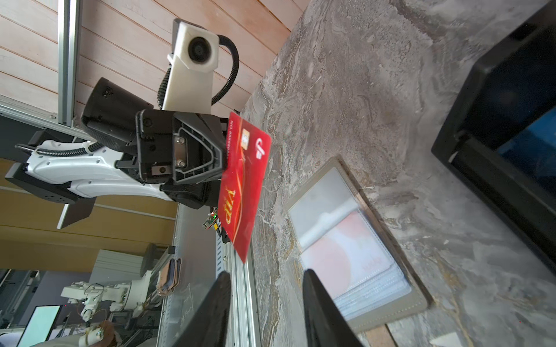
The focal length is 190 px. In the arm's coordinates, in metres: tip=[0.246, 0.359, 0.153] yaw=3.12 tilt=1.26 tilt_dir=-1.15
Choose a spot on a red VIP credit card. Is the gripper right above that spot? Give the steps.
Red VIP credit card: at (248, 141)
Going straight down, the gripper lands at: (388, 288)
Offset right in the image ≈ 0.009 m (measured parallel to the ground, though from here the point appears left of the landing spot)
Offset up in the image ≈ 0.068 m
Image right, in the arm's axes = (cos(yaw), sin(yaw)) = (cos(3.12), sin(3.12)) = (-1.000, 0.022)
Image up, in the arm's axes = (-sin(yaw), cos(yaw)) = (-0.022, -1.000)
Move = offset right × image right + offset up × image up = 0.009 × (-1.000, 0.022) + 0.068 × (-0.022, -1.000) = (-0.010, -0.068) m
Goal = tip + move = (0.246, 0.359) + (-0.010, -0.068) = (0.236, 0.291) m
Distance to move = √((-0.010)² + (-0.068)²) = 0.069 m
Lined up (within 0.02 m)? 0.069 ≥ 0.02, so no
